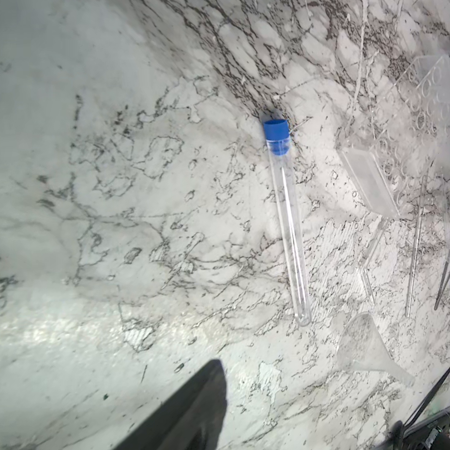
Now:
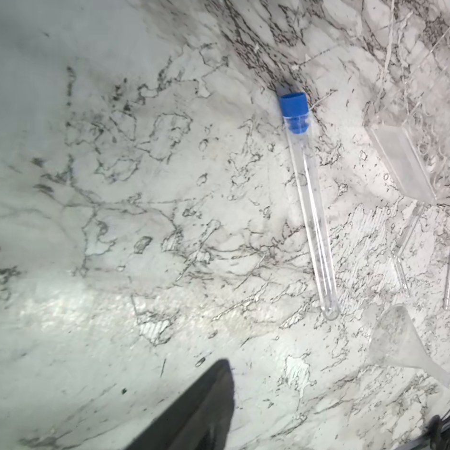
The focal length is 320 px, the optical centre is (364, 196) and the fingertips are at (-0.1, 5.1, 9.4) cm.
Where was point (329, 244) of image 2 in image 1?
[302, 255]
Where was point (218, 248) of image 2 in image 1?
[201, 259]
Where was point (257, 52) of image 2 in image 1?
[244, 83]
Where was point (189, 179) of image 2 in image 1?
[178, 195]
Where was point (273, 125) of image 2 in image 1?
[255, 148]
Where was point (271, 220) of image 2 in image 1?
[250, 233]
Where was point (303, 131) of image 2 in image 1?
[283, 153]
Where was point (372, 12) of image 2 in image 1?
[344, 51]
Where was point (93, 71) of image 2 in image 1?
[99, 98]
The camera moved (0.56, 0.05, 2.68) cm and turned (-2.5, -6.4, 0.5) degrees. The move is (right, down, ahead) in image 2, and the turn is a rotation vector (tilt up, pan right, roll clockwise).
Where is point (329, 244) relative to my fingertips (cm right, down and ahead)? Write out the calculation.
In image 1: (302, 255)
Lens distortion: small
Without the rotation = (302, 255) rotated by (2.5, 6.4, -0.5) degrees = (339, 240)
Disparity in x = 339 − 329 = 10 px
Pixels from centre = 339 − 364 = -25 px
Depth = (focal length × move right − pixels from centre × move ahead) ÷ disparity = (320 × 0.56 − (-25) × 2.68) ÷ 10 = (179.2 − (-67)) ÷ 10 = 246.2 ÷ 10 = 24.6 cm
Right of the camera ≈ -2.7 cm
Down from the camera ≈ 3.5 cm
From the fingertips = (right, down, depth) − fingertips = (-2.7, 3.5, 24.6) − (-0.1, 5.1, 9.4) = (-2.6, -1.6, 15.2) cm
Between the fingers? no
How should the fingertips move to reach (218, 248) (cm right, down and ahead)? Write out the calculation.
In image 1: (201, 259)
Lens distortion: small
Without the rotation = (201, 259) rotated by (2.5, 6.4, -0.5) degrees = (245, 243)
Disparity in x = 245 − 218 = 27 px
Pixels from centre = 245 − 364 = -119 px
Depth = (focal length × move right − pixels from centre × move ahead) ÷ disparity = (320 × 0.56 − (-119) × 2.68) ÷ 27 = (179.2 − (-318.92)) ÷ 27 = 498.12 ÷ 27 = 18.4 cm
Right of the camera ≈ -8.5 cm
Down from the camera ≈ 2.8 cm
From the fingertips = (right, down, depth) − fingertips = (-8.5, 2.8, 18.4) − (-0.1, 5.1, 9.4) = (-8.4, -2.3, 9.0) cm
Between the fingers? no
